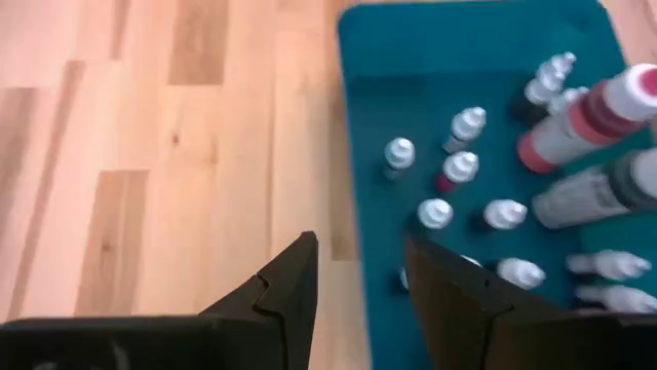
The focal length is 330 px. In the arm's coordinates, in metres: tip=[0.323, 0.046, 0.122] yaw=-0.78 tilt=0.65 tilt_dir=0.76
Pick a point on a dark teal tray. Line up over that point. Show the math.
Dark teal tray: pixel (441, 58)
Going straight down, the gripper lands at: (338, 266)
Gap right in the image: about 0.084 m
Gap up in the image: about 0.166 m
Image right, in the arm's axes = (cos(yaw), sin(yaw)) = (cos(-0.78), sin(-0.78)) = (0.711, -0.703)
Image up, in the arm's axes = (-sin(yaw), cos(yaw)) = (0.703, 0.711)
Move = gap right * image right + gap up * image up = 0.084 * (0.711, -0.703) + 0.166 * (0.703, 0.711) = (0.176, 0.059) m
Goal = tip + move = (0.323, 0.046) + (0.176, 0.059) = (0.499, 0.105) m
Length of the move = sqrt(0.176^2 + 0.059^2) = 0.186 m
Already lined up (within 0.02 m)? 0.186 >= 0.02, so no
